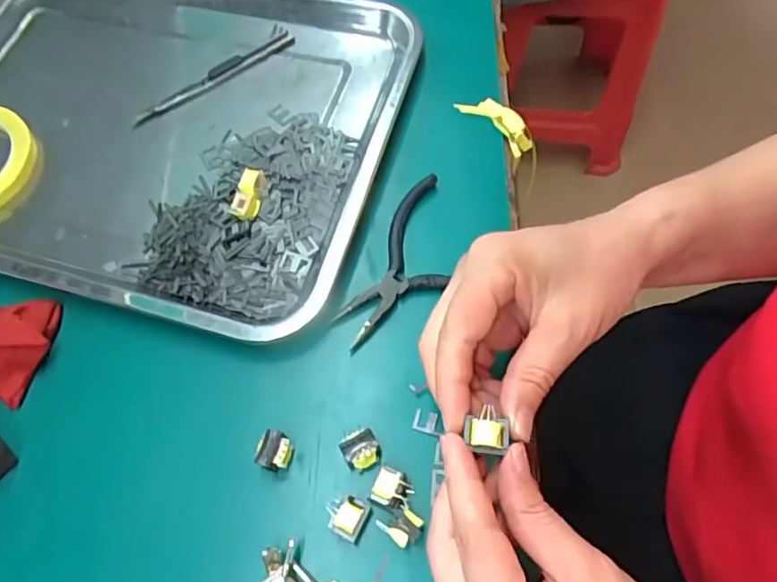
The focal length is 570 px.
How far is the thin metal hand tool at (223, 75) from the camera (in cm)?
44.8
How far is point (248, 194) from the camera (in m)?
0.370
